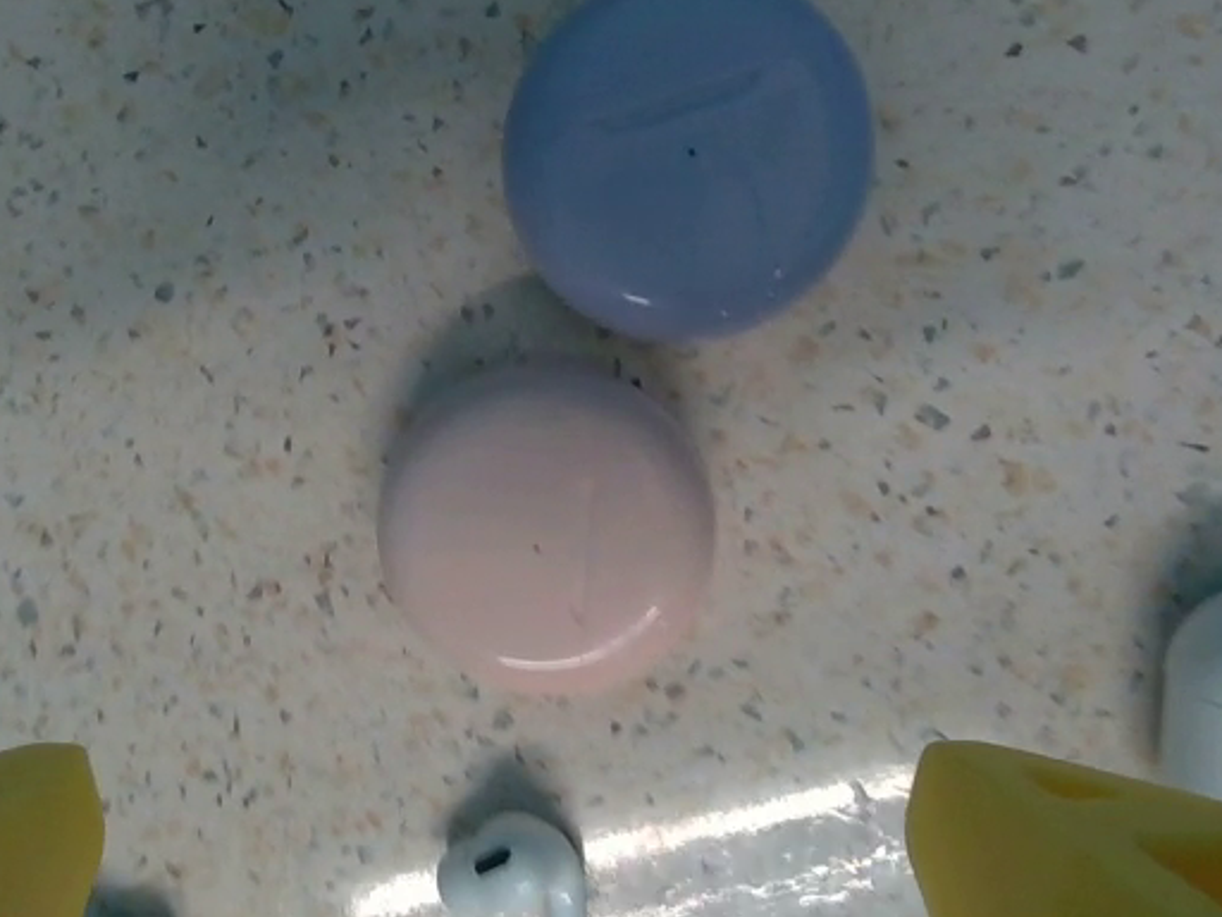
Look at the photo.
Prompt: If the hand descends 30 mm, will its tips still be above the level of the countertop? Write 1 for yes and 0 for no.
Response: 1

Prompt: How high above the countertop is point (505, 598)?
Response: 16 mm

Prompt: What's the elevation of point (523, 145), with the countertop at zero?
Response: 18 mm

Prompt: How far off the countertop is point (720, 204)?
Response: 19 mm

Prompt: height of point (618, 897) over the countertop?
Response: 0 mm

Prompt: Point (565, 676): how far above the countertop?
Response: 16 mm

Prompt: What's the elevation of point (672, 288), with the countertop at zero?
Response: 18 mm

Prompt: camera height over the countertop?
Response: 146 mm

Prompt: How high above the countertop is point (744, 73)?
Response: 20 mm

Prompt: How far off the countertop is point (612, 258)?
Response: 19 mm

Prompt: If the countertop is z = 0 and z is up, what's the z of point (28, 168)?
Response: 0 mm

